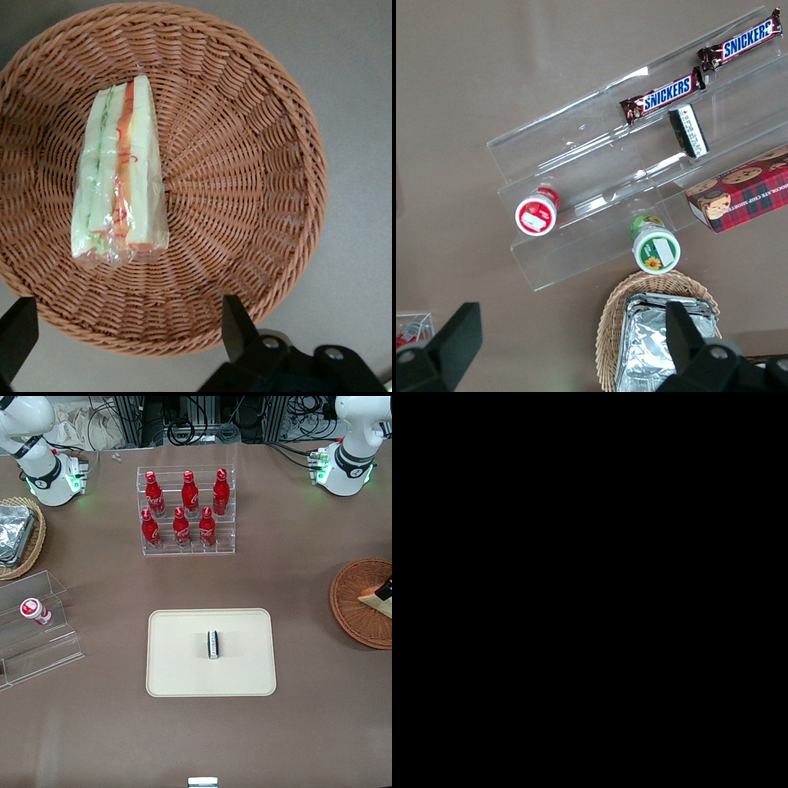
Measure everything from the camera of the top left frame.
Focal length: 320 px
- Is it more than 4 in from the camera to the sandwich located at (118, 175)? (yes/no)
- yes
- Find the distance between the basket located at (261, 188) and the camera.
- 0.296 m
